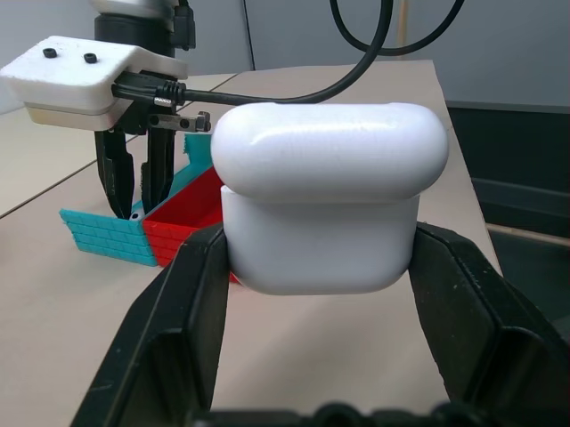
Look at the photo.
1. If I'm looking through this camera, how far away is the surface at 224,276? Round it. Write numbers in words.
nine centimetres
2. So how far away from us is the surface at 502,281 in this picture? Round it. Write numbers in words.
seven centimetres
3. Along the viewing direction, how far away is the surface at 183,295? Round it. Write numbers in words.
seven centimetres
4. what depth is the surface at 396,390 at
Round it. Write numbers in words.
thirteen centimetres
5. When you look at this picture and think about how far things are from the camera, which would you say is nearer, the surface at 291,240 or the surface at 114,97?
the surface at 291,240
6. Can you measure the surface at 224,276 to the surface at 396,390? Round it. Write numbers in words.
nine centimetres
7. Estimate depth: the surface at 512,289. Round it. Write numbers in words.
six centimetres
